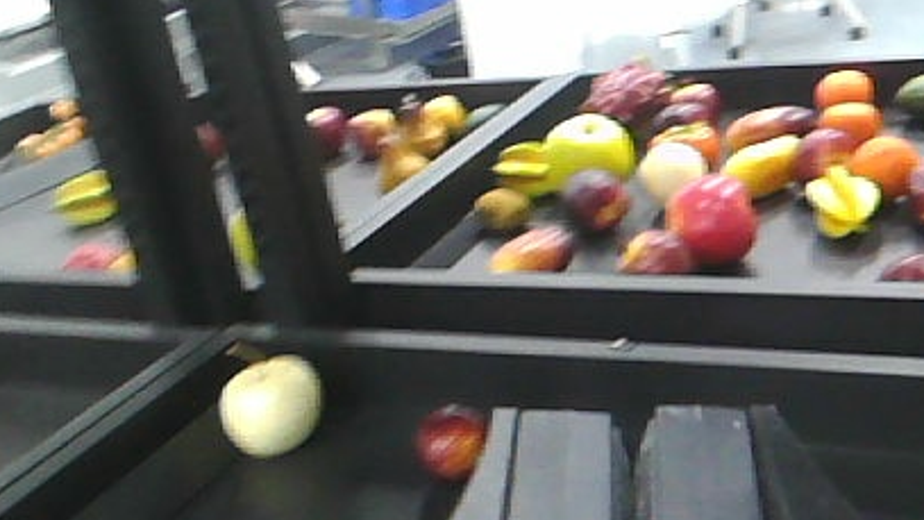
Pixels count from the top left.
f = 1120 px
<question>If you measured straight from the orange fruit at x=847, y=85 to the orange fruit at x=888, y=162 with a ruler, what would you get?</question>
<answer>28.4 cm</answer>
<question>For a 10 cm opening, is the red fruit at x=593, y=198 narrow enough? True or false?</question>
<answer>true</answer>
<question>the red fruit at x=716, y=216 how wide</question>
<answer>9.1 cm</answer>
